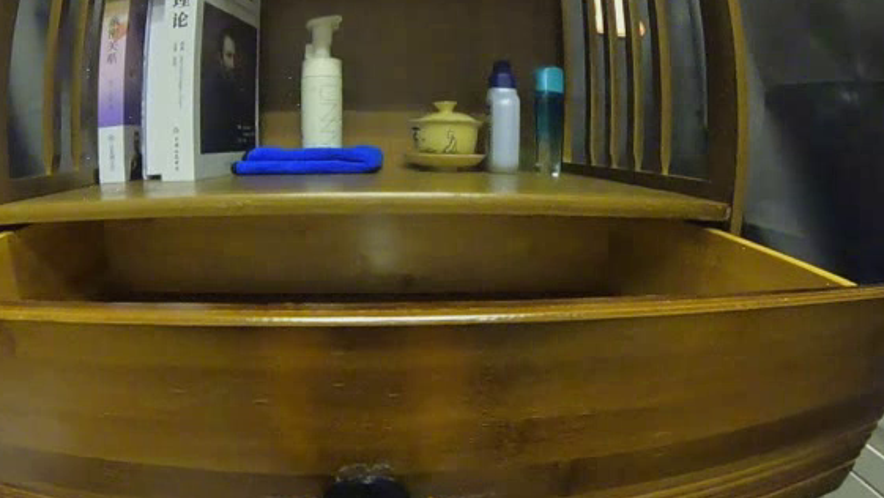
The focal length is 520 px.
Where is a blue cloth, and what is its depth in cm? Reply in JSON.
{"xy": [331, 159], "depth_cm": 48.3}
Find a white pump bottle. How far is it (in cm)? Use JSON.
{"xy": [317, 68], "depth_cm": 49.1}
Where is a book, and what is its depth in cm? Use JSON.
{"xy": [199, 49], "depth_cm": 39.6}
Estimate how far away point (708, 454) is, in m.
0.159
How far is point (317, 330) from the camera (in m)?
0.138
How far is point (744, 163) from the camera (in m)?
0.288
